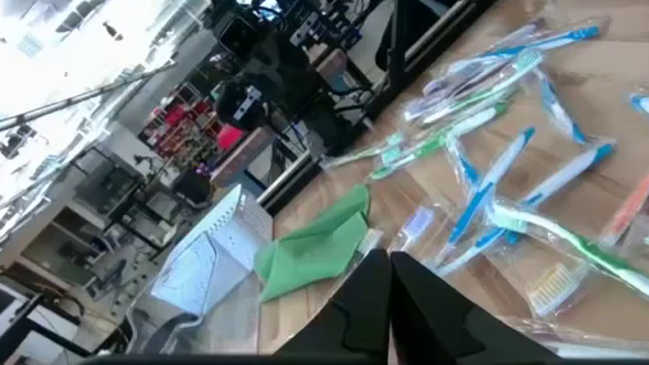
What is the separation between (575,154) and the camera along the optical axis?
31.0 cm

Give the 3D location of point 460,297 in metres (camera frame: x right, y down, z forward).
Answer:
(0.025, 0.021, 0.074)

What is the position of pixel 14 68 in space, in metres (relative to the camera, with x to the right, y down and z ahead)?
(-3.091, -1.134, 4.428)

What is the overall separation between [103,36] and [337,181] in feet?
15.87

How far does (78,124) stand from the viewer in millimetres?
4654

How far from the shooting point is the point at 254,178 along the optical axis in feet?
6.42

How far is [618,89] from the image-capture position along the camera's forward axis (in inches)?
12.69

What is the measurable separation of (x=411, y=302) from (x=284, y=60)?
1.791ft

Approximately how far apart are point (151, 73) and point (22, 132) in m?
1.41

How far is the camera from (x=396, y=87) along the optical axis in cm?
73.8

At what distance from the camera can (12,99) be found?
4.46 metres

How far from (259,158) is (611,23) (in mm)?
1760

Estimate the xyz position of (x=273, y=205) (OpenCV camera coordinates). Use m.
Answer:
(-0.094, 0.044, 0.791)

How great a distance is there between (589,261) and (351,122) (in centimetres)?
54.2

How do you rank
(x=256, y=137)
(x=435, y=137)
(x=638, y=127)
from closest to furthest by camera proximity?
(x=638, y=127), (x=435, y=137), (x=256, y=137)

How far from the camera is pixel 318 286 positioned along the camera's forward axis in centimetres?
47.6

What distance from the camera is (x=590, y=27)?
1.349 feet

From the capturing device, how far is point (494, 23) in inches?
25.03

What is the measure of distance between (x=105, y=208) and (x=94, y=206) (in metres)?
0.12

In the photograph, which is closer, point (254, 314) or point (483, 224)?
point (483, 224)

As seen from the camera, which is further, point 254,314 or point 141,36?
point 141,36

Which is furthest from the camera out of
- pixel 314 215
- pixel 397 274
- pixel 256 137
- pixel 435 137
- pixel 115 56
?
pixel 115 56

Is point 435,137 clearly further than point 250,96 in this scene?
No
